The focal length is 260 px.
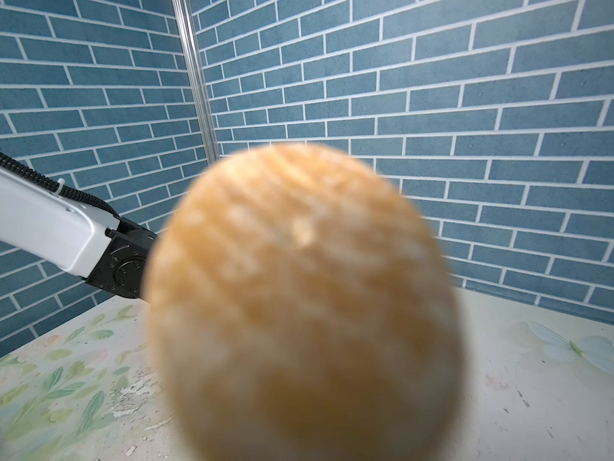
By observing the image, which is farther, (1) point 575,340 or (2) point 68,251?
(1) point 575,340

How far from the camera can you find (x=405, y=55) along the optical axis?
0.538 m

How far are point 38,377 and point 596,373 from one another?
0.924m

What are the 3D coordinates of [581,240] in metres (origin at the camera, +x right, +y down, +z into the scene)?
(0.490, 0.017, 0.497)

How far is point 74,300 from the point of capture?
2.051 feet

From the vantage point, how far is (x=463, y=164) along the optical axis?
55.1 cm

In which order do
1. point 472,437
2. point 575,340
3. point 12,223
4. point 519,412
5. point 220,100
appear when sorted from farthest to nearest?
point 220,100
point 575,340
point 519,412
point 472,437
point 12,223

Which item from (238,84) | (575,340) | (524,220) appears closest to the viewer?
(575,340)

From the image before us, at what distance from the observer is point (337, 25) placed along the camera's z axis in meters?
0.582

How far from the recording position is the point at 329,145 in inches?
26.99

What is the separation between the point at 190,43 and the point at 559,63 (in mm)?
876

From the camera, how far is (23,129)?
0.517 m

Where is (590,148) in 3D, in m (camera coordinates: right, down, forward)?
(0.457, -0.124, 0.455)

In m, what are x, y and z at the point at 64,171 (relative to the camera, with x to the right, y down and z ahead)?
(-0.582, -0.132, 0.584)

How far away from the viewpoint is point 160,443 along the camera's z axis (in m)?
0.332

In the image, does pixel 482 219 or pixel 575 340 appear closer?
pixel 575 340

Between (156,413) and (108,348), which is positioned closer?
(156,413)

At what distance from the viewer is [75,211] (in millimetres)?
243

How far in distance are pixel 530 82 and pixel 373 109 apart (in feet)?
0.858

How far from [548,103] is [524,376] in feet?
1.346

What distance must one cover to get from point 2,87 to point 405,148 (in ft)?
2.757

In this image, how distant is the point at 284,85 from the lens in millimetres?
693

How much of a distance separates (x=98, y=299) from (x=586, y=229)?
1.099 m
